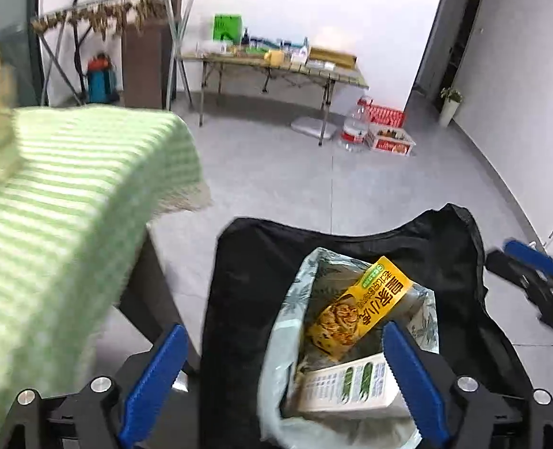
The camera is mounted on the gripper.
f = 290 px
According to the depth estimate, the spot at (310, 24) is 1.705 meters from the camera.
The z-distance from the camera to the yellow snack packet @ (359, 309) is 0.401 meters.
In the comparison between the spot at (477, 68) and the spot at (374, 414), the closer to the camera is the spot at (374, 414).
